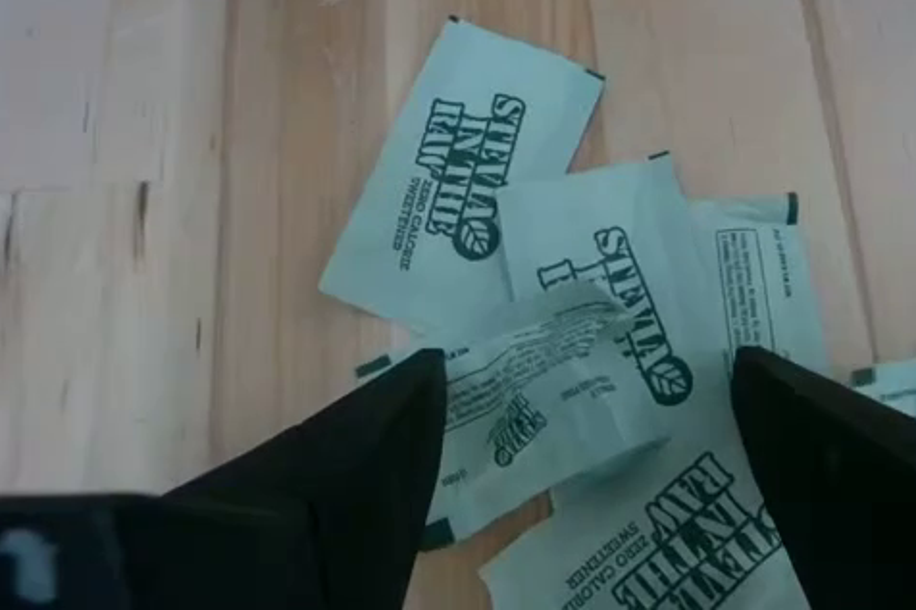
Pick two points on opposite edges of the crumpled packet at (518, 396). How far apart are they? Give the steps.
Physical size ≈ 3.2 cm
Edge pixels: (480, 320), (562, 481)
Apparent size = √((562 - 480)² + (481 - 320)²) = 181 px
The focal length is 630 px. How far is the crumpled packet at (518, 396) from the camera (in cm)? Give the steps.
Depth = focal length × physical size / apparent size = 630 × 3.2 / 181 = 11.1 cm
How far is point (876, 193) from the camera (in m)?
0.120
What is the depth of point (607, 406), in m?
0.111
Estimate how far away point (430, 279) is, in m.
0.118
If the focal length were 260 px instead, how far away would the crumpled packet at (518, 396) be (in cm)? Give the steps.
Depth = focal length × physical size / apparent size = 260 × 3.2 / 181 = 4.6 cm
